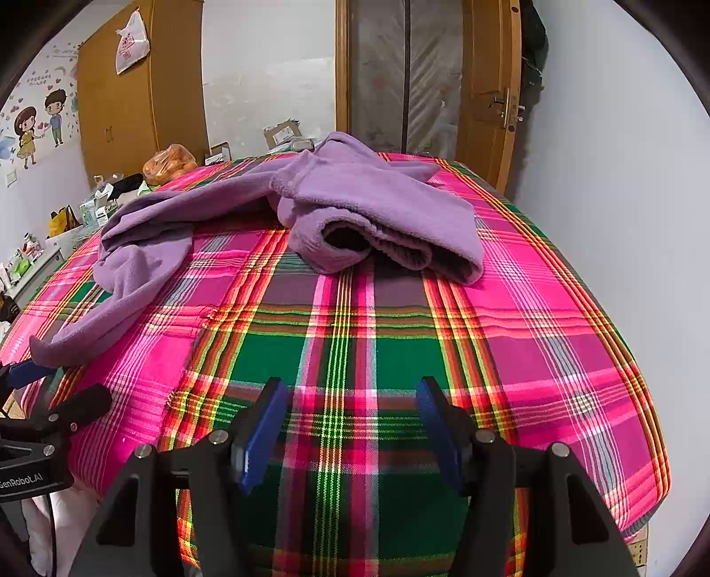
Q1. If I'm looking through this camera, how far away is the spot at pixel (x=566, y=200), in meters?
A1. 0.747 meters

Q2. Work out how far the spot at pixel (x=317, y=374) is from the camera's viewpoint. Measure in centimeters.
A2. 13.6 centimeters

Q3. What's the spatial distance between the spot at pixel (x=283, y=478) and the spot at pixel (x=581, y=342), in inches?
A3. 8.2 inches

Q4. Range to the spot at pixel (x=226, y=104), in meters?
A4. 1.324 meters

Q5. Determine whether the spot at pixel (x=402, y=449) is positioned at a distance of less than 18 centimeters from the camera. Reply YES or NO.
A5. YES

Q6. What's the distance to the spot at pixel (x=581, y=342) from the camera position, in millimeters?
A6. 145 millimeters

